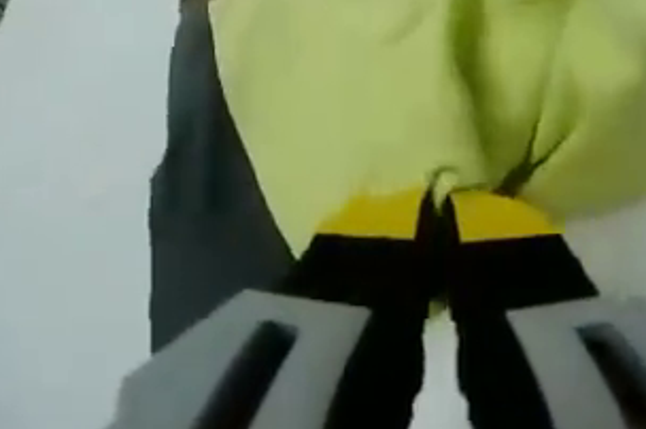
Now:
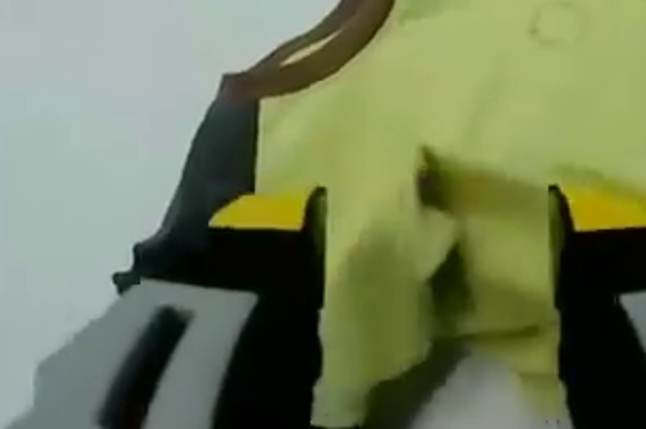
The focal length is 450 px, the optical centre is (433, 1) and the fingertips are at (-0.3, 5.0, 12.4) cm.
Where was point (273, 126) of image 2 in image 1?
[223, 17]
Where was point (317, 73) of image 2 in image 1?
out of view
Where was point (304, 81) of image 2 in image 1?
out of view
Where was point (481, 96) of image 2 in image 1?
out of view
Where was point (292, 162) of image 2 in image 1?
[245, 38]
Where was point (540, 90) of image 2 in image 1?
out of view
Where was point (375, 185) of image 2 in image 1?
[321, 32]
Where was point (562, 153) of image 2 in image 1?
out of view
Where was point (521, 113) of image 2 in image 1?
out of view
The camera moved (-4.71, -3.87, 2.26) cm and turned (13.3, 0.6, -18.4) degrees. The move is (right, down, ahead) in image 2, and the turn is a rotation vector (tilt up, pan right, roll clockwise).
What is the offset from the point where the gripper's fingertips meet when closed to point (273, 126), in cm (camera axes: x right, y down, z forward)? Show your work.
Same point in image 1: (223, 17)
Lens distortion: too large to triangulate
Estimated depth ≈ 19.6 cm
Right of the camera ≈ -7.5 cm
Down from the camera ≈ 5.9 cm
Offset = (right, down, depth) − fingertips = (-7.5, 5.9, 19.6) − (-0.3, 5.0, 12.4) = (-7.2, 0.9, 7.2) cm
Would closing now pinch that exact spot? no
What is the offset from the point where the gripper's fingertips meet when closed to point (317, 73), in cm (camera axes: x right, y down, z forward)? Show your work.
Same point in image 1: out of view, so can't triangulate
Estimated depth ≈ 22.5 cm
Right of the camera ≈ -6.0 cm
Down from the camera ≈ 3.7 cm
Offset = (right, down, depth) − fingertips = (-6.0, 3.7, 22.5) − (-0.3, 5.0, 12.4) = (-5.7, -1.3, 10.1) cm
Would closing now pinch that exact spot? no
